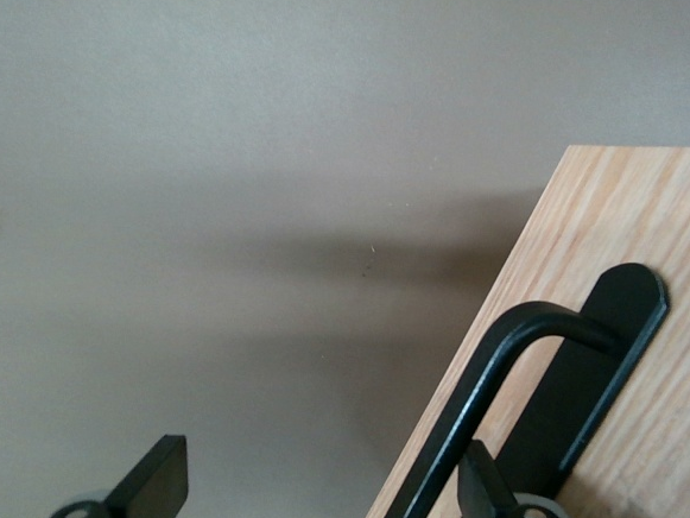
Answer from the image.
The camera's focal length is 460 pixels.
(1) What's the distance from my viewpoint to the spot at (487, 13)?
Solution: 347 millimetres
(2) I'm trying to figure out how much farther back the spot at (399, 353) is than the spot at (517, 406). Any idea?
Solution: 241 millimetres
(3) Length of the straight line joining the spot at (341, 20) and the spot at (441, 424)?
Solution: 306 millimetres
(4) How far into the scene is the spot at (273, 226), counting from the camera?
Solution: 373 millimetres
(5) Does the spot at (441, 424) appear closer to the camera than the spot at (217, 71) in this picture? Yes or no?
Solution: yes
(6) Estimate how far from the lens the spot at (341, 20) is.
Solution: 341 millimetres
